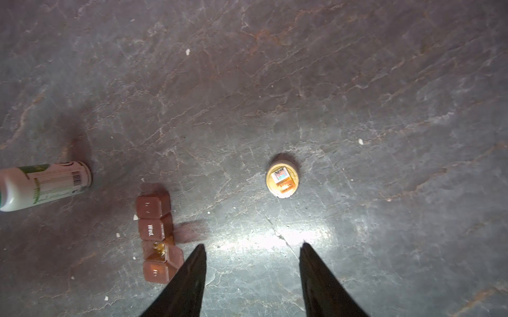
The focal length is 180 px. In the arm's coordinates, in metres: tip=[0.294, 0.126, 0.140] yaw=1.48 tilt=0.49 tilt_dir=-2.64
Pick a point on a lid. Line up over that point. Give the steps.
Lid: at (283, 181)
Going straight down, the gripper lands at: (277, 193)
Gap right in the image: about 0.007 m
Gap up in the image: about 0.015 m
Image right, in the arm's axes = (cos(yaw), sin(yaw)) = (cos(1.48), sin(1.48)) = (0.091, 0.996)
Image up, in the arm's axes = (-sin(yaw), cos(yaw)) = (-0.996, 0.091)
Move = gap right * image right + gap up * image up = 0.007 * (0.091, 0.996) + 0.015 * (-0.996, 0.091) = (-0.014, 0.008) m
Goal = tip + move = (0.294, 0.126) + (-0.014, 0.008) = (0.280, 0.134) m
Distance to move = sqrt((-0.014)^2 + 0.008^2) = 0.016 m
Lined up to begin with (within 0.02 m)? 0.016 < 0.02, so yes
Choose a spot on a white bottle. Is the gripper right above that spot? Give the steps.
White bottle: at (45, 180)
Going straight down, the gripper lands at: (277, 193)
Gap right in the image: about -0.299 m
Gap up in the image: about 0.008 m
Image right, in the arm's axes = (cos(yaw), sin(yaw)) = (cos(1.48), sin(1.48)) = (0.091, 0.996)
Image up, in the arm's axes = (-sin(yaw), cos(yaw)) = (-0.996, 0.091)
Move = gap right * image right + gap up * image up = -0.299 * (0.091, 0.996) + 0.008 * (-0.996, 0.091) = (-0.035, -0.297) m
Goal = tip + move = (0.294, 0.126) + (-0.035, -0.297) = (0.259, -0.171) m
Distance to move = sqrt((-0.035)^2 + (-0.297)^2) = 0.299 m
Lined up (within 0.02 m)? 0.299 >= 0.02, so no
